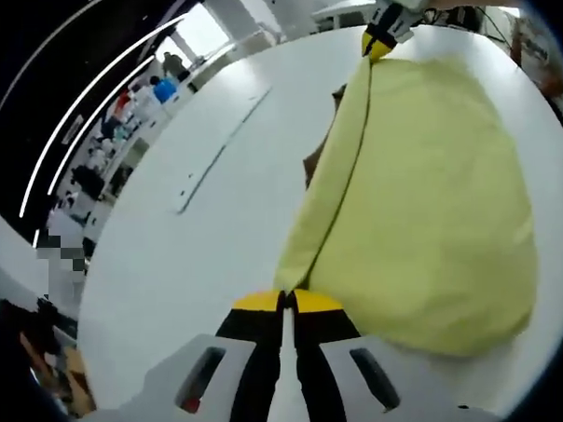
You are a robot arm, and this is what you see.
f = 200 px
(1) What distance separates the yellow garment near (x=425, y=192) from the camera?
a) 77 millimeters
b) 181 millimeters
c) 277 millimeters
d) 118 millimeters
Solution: d
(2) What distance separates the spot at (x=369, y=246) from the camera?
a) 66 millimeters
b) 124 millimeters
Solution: b
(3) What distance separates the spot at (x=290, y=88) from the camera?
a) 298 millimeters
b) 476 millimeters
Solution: a
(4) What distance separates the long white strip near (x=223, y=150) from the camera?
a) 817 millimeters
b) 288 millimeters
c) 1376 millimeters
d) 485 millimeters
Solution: b
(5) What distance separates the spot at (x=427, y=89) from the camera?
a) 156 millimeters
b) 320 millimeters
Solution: a
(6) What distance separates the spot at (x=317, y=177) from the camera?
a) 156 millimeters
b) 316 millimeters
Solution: a
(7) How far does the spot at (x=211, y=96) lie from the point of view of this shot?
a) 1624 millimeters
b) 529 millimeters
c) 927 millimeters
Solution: b
